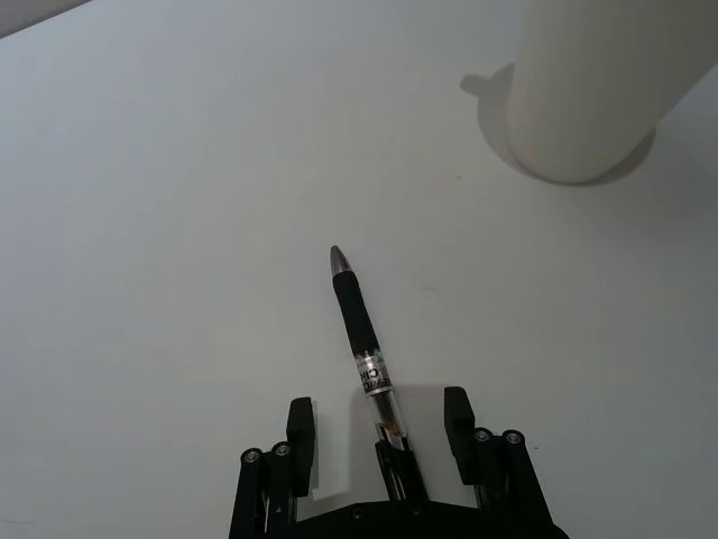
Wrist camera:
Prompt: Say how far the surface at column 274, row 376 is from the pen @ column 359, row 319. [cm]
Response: 4.6 centimeters

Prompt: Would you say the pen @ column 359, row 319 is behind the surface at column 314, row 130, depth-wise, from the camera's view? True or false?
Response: false

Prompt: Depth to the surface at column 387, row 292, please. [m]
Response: 0.209 meters

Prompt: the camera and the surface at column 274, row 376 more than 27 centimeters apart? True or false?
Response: false

